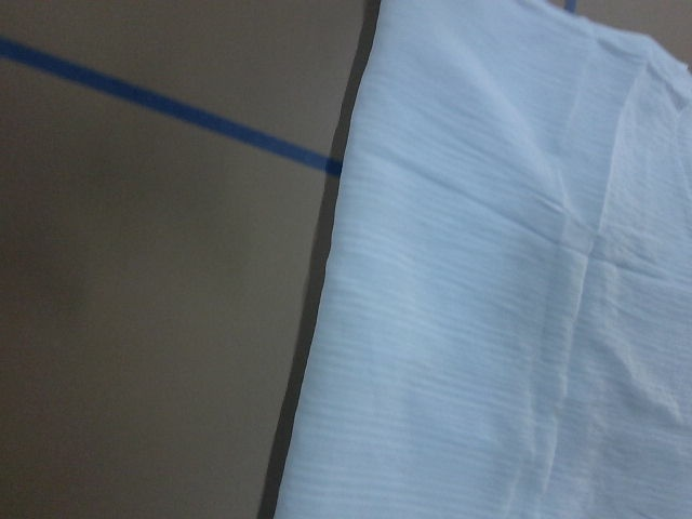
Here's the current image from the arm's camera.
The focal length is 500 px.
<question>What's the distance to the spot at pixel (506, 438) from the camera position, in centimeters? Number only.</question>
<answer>31.9</answer>
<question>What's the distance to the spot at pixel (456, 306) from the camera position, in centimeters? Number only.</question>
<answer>31.4</answer>
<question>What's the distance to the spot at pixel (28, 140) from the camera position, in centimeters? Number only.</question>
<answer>23.9</answer>
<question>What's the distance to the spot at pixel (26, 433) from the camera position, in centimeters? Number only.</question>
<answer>23.0</answer>
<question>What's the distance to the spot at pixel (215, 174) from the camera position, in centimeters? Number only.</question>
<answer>26.9</answer>
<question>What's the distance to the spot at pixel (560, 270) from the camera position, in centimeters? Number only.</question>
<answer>34.3</answer>
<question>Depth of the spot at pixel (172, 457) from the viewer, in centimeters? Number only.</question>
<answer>25.0</answer>
